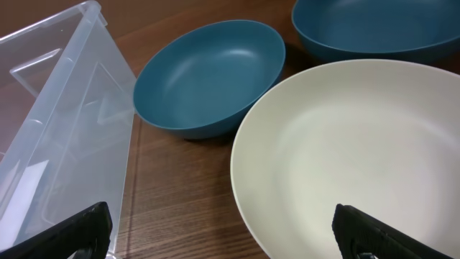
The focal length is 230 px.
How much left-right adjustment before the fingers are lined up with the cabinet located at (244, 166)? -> I can't see the cabinet here.
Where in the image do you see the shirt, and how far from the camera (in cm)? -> The camera can't see the shirt from here.
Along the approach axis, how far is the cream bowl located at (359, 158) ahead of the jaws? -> About 11.0 centimeters.
